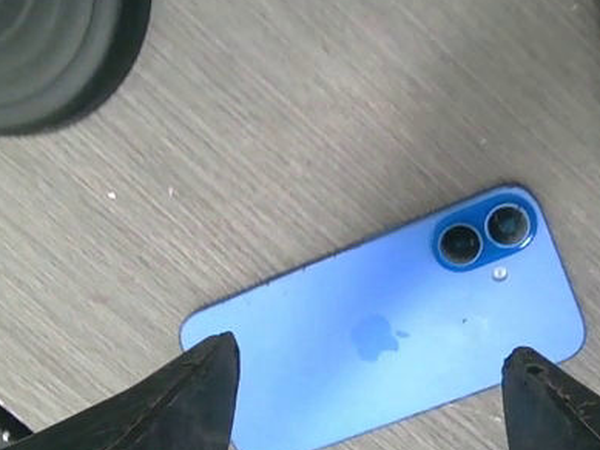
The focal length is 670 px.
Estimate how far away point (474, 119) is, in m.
0.237
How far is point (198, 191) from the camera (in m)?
0.252
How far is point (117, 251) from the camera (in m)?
0.261
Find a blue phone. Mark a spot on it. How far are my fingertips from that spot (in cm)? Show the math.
Where the fingertips would meet: at (366, 352), depth ≈ 14.9 cm
Blue phone: at (378, 335), depth ≈ 25.5 cm
Ahead = object depth - fingertip depth = 25.5 - 14.9 = 10.6 cm
Right of the fingertips ≈ 0.3 cm
Down from the fingertips ≈ 0.6 cm
Distance = sqrt(ahead^2 + right^2 + down^2) = sqrt(10.6^2 + 0.3^2 + 0.6^2) = 10.6 cm
